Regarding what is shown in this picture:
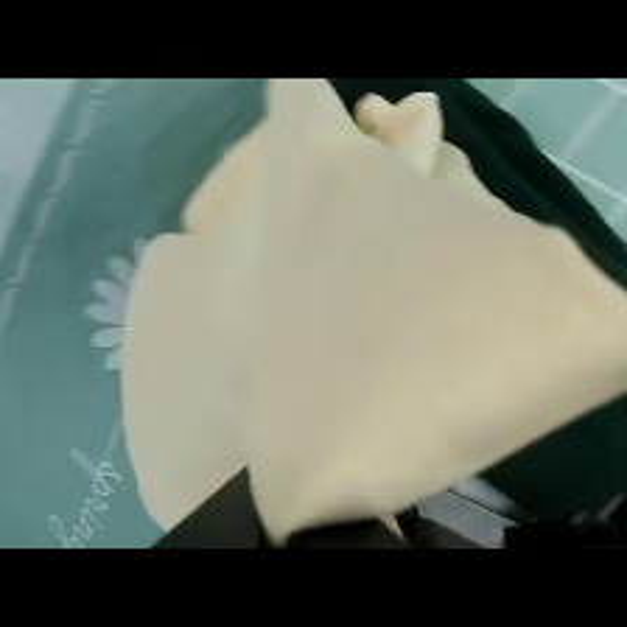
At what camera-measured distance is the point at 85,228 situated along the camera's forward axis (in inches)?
18.62

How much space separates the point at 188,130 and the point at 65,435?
254 mm

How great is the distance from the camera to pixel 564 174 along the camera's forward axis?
40.7 cm

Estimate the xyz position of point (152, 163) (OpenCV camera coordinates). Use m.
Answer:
(-0.084, -0.131, 0.452)

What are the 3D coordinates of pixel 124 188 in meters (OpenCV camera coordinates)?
(-0.106, -0.115, 0.460)

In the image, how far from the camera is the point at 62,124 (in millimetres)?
456

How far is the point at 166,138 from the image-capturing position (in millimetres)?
447

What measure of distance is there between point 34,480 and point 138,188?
252 millimetres

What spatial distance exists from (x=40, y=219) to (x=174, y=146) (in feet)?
0.39

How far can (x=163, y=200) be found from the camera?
1.497 feet

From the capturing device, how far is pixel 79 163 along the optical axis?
461 mm

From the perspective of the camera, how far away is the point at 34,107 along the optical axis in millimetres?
456

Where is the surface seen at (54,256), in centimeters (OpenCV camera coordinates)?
(-16.3, -7.0, 48.2)

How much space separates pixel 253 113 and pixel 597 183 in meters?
0.23

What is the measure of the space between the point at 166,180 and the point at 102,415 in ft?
0.61

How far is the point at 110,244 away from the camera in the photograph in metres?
0.47

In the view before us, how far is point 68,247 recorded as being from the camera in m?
0.48

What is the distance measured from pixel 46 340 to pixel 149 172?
0.15 m
